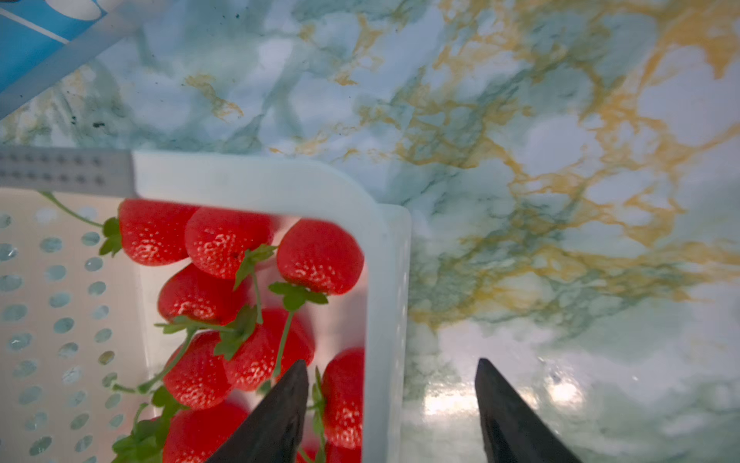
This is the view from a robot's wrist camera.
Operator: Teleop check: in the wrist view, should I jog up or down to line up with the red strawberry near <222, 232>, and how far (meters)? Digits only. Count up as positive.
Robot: 0.03
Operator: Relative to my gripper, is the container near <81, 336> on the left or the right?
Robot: left
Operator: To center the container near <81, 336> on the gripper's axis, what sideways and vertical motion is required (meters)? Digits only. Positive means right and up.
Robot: -0.19, -0.04
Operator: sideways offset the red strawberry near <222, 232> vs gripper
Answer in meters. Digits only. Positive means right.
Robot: -0.08
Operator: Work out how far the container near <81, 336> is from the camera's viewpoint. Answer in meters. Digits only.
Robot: 0.16
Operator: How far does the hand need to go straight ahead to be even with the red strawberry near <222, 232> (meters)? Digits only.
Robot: 0.04
